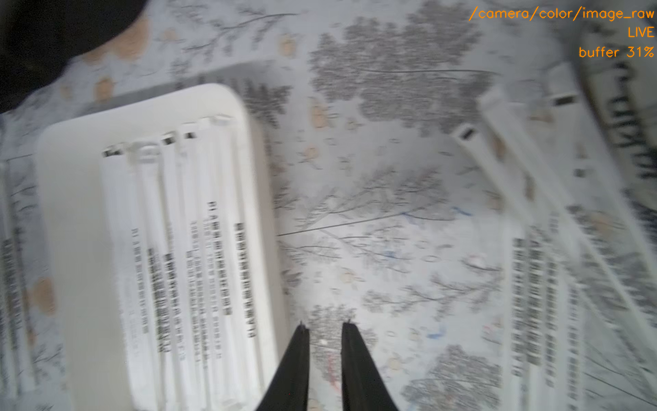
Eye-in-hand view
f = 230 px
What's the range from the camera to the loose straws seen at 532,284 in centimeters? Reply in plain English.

The picture puts the loose straws seen at 532,284 at a depth of 15.7 centimeters.

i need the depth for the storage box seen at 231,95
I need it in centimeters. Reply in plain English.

From where the picture was taken, the storage box seen at 231,95 is about 15.1 centimeters away.

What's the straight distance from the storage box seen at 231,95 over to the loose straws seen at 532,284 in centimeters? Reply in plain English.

The estimated distance from the loose straws seen at 532,284 to the storage box seen at 231,95 is 23.5 centimeters.

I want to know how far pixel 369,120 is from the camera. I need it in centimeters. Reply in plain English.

The camera sees pixel 369,120 at a depth of 17.5 centimeters.

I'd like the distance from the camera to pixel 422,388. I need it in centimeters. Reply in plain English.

From the lens, pixel 422,388 is about 17.9 centimeters away.

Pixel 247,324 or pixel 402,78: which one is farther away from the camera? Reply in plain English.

Given pixel 247,324 and pixel 402,78, the farther one from the lens is pixel 247,324.

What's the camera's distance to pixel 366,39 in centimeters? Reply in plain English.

The camera is separated from pixel 366,39 by 17.2 centimeters.

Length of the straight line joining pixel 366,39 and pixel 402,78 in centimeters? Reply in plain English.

The straight-line distance between pixel 366,39 and pixel 402,78 is 3.9 centimeters.

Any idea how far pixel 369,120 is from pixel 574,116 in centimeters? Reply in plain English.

The estimated distance from pixel 574,116 to pixel 369,120 is 12.9 centimeters.

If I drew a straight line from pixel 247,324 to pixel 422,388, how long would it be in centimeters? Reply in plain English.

The vector from pixel 247,324 to pixel 422,388 has a length of 14.8 centimeters.

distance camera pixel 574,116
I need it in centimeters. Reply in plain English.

Pixel 574,116 lies at roughly 14.7 centimeters from the camera.

